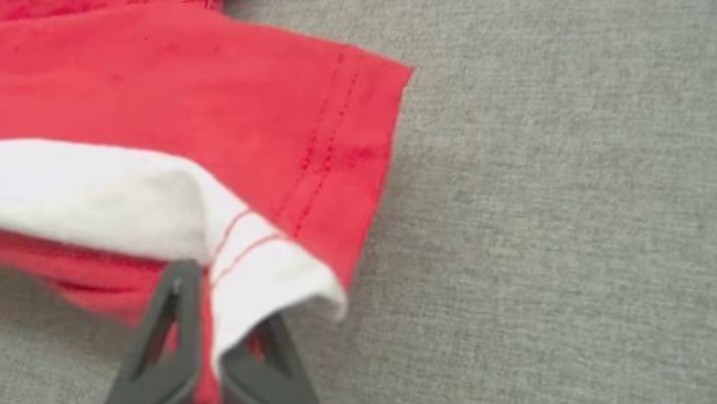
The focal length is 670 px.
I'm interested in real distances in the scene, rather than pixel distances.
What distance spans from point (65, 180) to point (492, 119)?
12.8 cm

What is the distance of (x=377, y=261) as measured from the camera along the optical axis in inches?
7.49

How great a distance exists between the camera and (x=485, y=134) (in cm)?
20.8

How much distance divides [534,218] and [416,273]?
0.108 ft

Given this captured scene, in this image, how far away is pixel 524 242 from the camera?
18.6 centimetres

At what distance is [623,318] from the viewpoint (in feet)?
0.559

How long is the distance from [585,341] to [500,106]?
7.5cm

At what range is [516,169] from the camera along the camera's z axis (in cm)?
19.9

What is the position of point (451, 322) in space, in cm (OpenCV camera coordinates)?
(2.2, 3.0, 17.7)

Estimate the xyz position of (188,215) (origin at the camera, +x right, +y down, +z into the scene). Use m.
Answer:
(-0.032, 0.003, 0.126)

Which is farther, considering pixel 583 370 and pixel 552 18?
pixel 552 18

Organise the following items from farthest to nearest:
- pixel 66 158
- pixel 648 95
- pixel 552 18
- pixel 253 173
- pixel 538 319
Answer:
pixel 552 18
pixel 648 95
pixel 538 319
pixel 253 173
pixel 66 158

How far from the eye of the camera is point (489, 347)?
0.172 metres

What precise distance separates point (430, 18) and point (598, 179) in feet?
0.277

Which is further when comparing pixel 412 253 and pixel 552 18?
pixel 552 18

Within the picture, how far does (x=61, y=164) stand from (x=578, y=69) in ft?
0.500

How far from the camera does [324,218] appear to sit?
14.6 centimetres

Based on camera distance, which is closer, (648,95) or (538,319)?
(538,319)

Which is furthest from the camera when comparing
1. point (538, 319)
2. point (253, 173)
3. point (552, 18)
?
point (552, 18)

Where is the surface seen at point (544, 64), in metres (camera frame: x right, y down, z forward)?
(0.053, -0.041, 0.220)

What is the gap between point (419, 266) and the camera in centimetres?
18.7

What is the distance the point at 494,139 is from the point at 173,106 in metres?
0.092

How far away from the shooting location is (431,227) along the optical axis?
0.634 feet
